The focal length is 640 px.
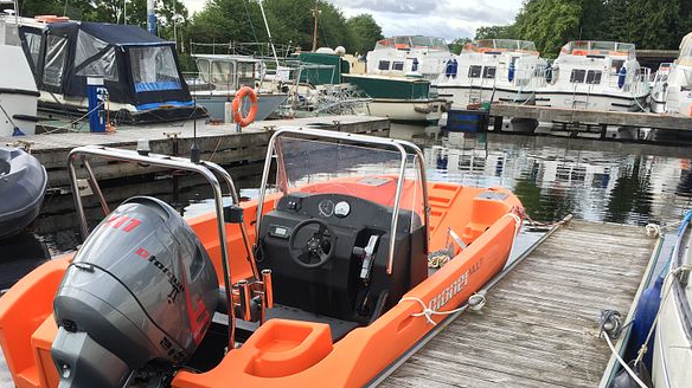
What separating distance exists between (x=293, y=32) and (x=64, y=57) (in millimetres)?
45528

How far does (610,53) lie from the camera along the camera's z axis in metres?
26.8

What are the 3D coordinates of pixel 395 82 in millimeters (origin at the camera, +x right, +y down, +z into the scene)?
(1975, -4517, 26223)

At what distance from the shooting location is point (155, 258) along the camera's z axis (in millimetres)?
3026

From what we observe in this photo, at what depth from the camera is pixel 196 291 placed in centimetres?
325

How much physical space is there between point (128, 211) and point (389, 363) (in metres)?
1.79

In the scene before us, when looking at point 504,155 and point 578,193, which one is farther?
point 504,155

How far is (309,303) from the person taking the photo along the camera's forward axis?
14.3 ft

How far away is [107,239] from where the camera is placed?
301cm

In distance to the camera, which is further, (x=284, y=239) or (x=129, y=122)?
(x=129, y=122)

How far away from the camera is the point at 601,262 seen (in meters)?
6.31

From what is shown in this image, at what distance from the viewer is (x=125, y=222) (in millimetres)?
3083

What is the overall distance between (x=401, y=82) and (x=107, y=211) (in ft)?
75.8

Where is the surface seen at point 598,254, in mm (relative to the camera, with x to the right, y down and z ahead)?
(2536, 614, 6545)

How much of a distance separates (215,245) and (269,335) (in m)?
1.60

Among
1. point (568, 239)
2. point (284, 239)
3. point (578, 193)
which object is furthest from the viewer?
point (578, 193)

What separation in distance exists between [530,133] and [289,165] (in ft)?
74.6

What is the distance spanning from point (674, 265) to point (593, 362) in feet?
3.59

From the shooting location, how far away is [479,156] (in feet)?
62.0

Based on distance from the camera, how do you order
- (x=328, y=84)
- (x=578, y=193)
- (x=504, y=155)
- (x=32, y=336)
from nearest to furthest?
1. (x=32, y=336)
2. (x=578, y=193)
3. (x=504, y=155)
4. (x=328, y=84)

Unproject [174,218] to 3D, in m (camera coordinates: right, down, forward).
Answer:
(-0.87, 0.12, 3.26)

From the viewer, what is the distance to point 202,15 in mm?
48144

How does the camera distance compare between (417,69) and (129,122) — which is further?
(417,69)
